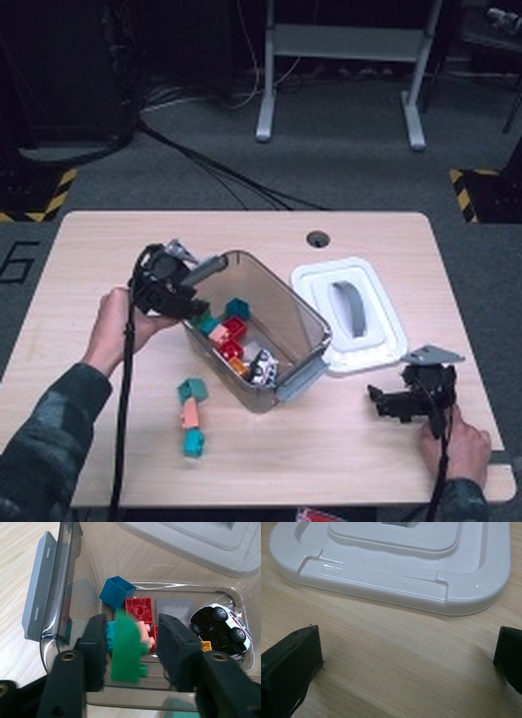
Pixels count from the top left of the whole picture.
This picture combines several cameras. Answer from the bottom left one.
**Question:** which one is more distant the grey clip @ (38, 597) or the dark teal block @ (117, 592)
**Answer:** the dark teal block

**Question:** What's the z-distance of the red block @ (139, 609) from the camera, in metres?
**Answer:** 0.213 m

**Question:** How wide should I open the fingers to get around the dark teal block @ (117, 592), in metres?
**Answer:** 0.030 m

